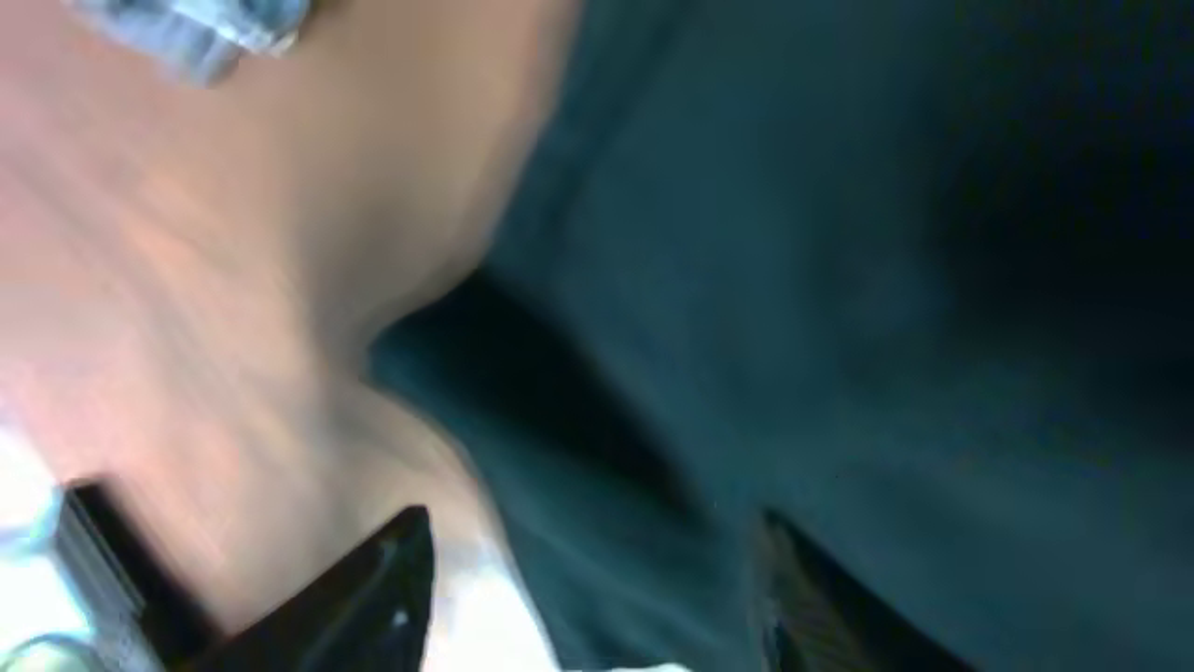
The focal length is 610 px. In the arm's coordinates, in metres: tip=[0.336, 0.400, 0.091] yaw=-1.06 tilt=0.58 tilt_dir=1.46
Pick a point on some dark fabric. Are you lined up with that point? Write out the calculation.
Dark fabric: at (823, 308)
Where the gripper would land: (743, 422)
Gap right in the image ≈ 0.021 m
Gap up in the image ≈ 0.034 m
Image right, in the arm's axes = (cos(yaw), sin(yaw)) = (cos(-1.06), sin(-1.06)) = (0.489, -0.872)
Image up, in the arm's axes = (-sin(yaw), cos(yaw)) = (0.872, 0.489)
Move = gap right × image right + gap up × image up = 0.021 × (0.489, -0.872) + 0.034 × (0.872, 0.489) = (0.040, -0.002) m
New position = tip + move = (0.336, 0.400) + (0.040, -0.002) = (0.376, 0.398) m
Distance to move = √(0.040² + (-0.002)²) = 0.040 m
Lined up (within 0.02 m)? 0.040 ≥ 0.02, so no
